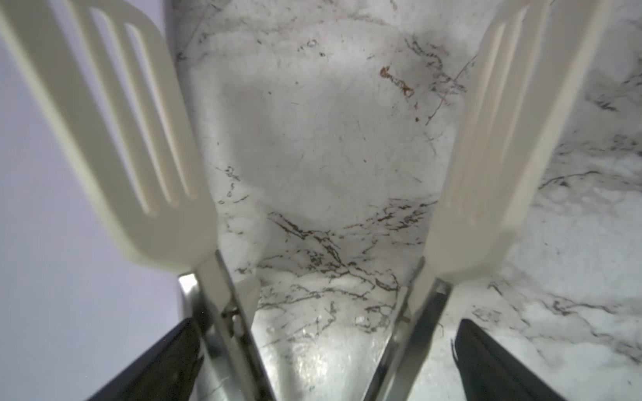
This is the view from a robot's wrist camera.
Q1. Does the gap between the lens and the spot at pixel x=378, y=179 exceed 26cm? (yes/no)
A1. No

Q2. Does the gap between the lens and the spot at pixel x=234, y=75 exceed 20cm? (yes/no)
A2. No

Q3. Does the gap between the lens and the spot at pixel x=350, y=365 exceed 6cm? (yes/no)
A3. Yes

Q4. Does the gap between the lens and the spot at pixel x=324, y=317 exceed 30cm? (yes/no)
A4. No

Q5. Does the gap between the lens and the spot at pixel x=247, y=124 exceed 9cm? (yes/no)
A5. Yes

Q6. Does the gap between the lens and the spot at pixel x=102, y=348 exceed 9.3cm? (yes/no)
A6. Yes

